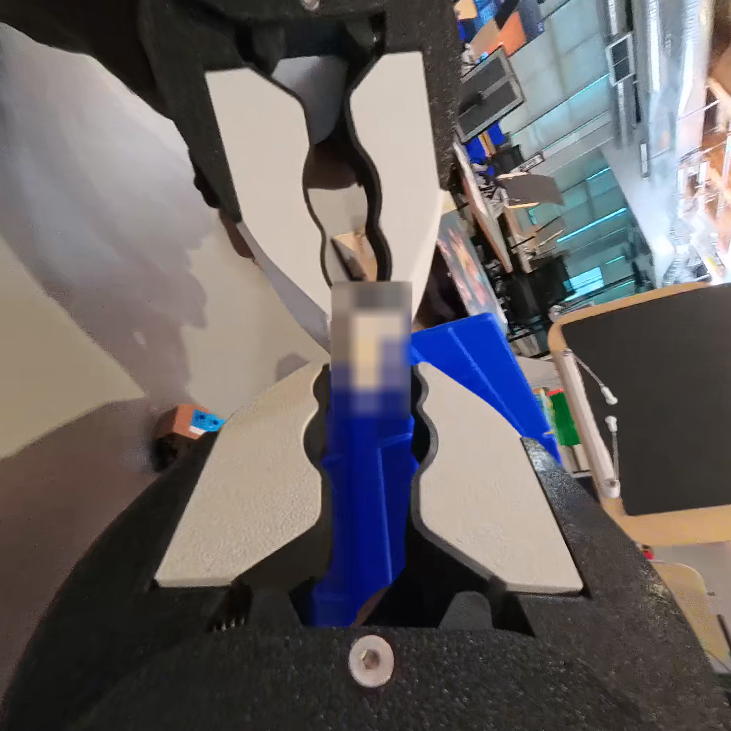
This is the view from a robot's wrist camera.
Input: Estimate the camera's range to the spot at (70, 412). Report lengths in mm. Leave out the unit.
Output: 170
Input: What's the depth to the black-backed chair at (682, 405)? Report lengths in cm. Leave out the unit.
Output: 48.9
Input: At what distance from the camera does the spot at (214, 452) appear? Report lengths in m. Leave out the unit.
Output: 0.087
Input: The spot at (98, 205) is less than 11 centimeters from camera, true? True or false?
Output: false
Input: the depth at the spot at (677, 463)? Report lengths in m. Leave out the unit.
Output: 0.462
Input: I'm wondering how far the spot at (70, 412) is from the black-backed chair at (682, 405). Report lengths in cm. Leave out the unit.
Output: 62.8
